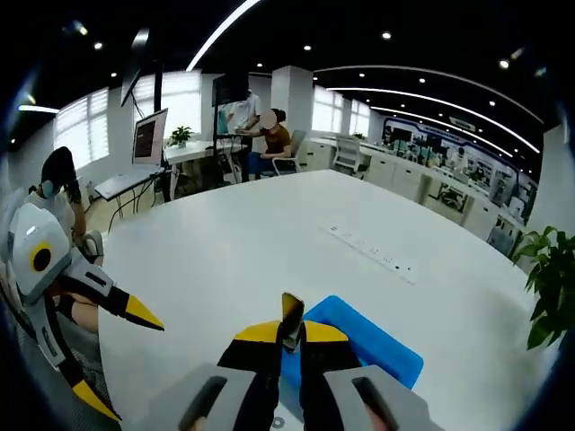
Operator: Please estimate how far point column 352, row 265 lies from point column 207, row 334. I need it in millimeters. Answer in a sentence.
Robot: Taking depth into account, point column 352, row 265 and point column 207, row 334 are 306 mm apart.
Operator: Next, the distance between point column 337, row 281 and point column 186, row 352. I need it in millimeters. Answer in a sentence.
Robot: The real-world distance between point column 337, row 281 and point column 186, row 352 is approximately 286 mm.
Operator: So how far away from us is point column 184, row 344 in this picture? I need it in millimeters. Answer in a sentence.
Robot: From where the picture was taken, point column 184, row 344 is about 203 mm away.
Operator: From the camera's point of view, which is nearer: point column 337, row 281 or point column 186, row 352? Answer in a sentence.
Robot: When point column 337, row 281 and point column 186, row 352 are compared by distance to the camera, the closer is point column 186, row 352.
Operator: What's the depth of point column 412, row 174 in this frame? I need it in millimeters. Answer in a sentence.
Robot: Relative to the camera, point column 412, row 174 sits at a depth of 1945 mm.
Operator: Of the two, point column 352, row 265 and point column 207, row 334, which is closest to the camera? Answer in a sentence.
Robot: Of point column 352, row 265 and point column 207, row 334, the lower depth value goes to point column 207, row 334.
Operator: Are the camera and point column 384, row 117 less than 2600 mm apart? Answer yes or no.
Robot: No
